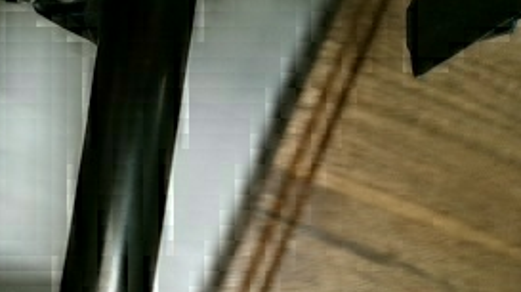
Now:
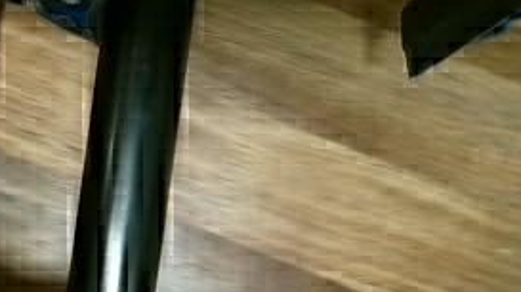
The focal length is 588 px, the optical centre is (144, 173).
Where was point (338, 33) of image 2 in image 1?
out of view
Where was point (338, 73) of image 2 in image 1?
out of view
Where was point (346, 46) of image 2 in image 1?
out of view
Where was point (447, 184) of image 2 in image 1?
out of view
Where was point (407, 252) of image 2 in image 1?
out of view
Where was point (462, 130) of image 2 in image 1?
out of view
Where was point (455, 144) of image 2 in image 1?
out of view
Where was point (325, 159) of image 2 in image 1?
out of view
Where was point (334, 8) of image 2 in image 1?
out of view
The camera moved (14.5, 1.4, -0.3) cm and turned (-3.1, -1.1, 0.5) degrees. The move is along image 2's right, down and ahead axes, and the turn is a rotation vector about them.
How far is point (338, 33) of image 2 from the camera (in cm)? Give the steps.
Same point in image 1: out of view, so can't triangulate
Depth by eye ≈ 20.4 cm
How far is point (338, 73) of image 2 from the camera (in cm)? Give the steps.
Same point in image 1: out of view, so can't triangulate
Depth by eye ≈ 20.5 cm
